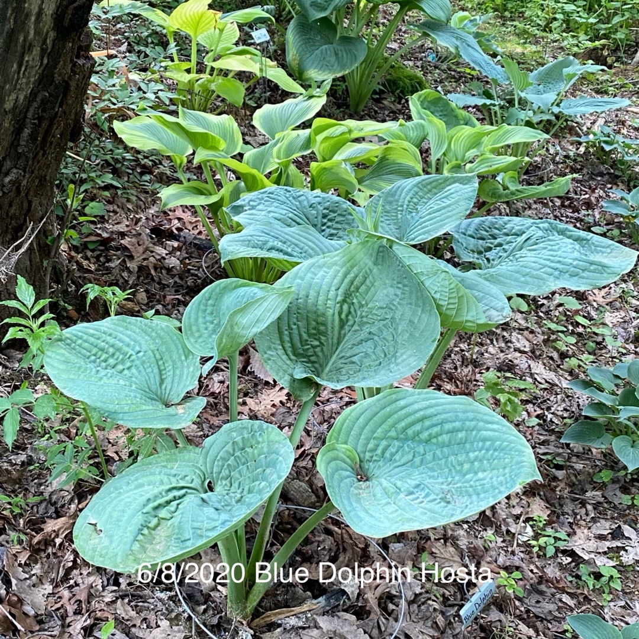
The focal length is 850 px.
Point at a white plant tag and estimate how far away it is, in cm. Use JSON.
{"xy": [477, 602], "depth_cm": 120.0}
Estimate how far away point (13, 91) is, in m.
1.264
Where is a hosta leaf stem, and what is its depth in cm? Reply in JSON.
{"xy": [276, 494], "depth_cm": 111.2}
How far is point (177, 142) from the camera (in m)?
1.638
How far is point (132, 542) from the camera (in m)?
0.894
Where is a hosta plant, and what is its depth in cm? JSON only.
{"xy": [535, 94], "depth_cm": 229.6}
